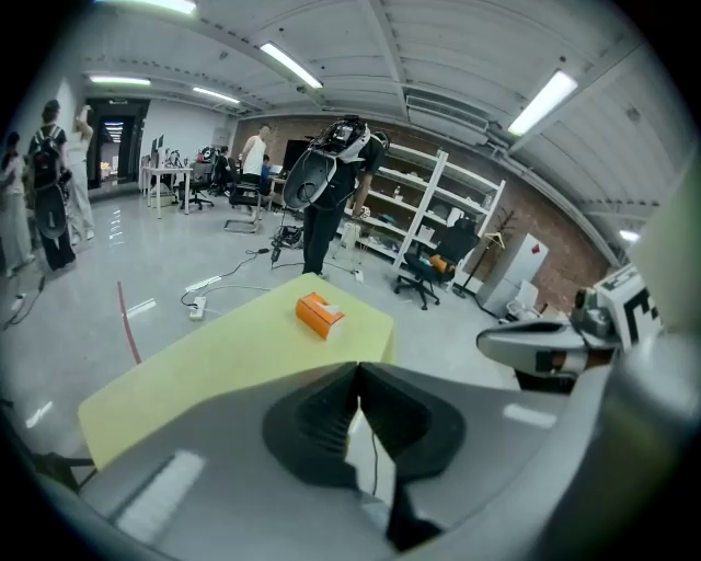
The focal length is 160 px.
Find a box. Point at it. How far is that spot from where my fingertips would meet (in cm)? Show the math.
Where the fingertips would meet: at (367, 356), depth ≈ 11.0 cm
Box: at (320, 317), depth ≈ 50.3 cm
Forward = object depth - fingertip depth = 50.3 - 11.0 = 39.3 cm
Right of the fingertips ≈ -11.9 cm
Down from the fingertips ≈ 6.2 cm
Straight-line distance = sqrt(forward^2 + right^2 + down^2) = sqrt(39.3^2 + (-11.9)^2 + 6.2^2) = 41.5 cm
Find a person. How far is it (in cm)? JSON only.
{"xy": [330, 187], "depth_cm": 109.5}
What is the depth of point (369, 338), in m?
0.590
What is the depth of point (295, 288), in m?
0.685
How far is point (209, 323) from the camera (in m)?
0.391
